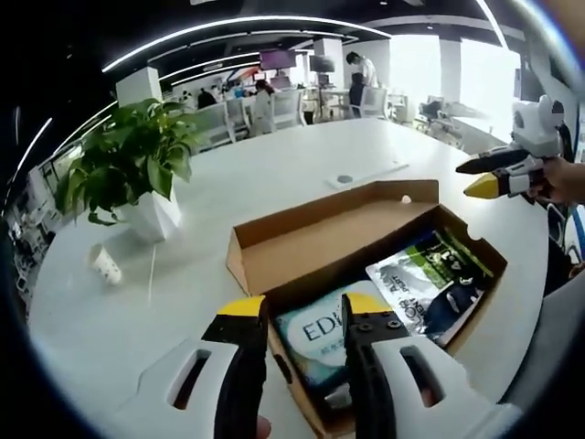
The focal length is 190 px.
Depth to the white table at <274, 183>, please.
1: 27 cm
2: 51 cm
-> 2
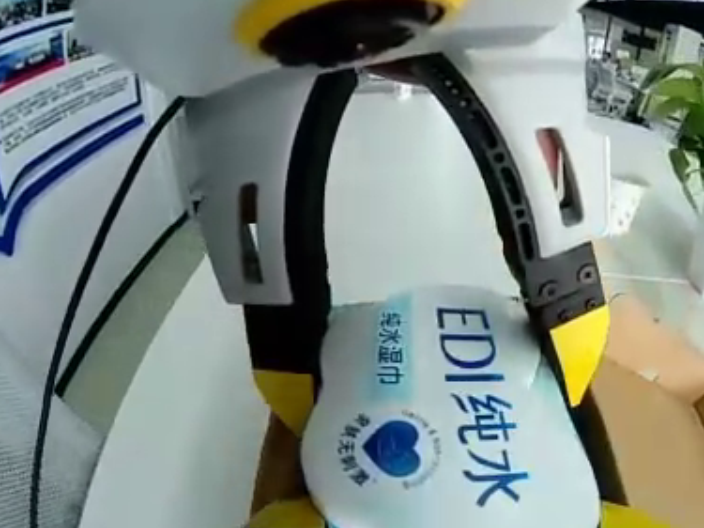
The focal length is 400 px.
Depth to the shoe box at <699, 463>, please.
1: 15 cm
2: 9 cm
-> 1
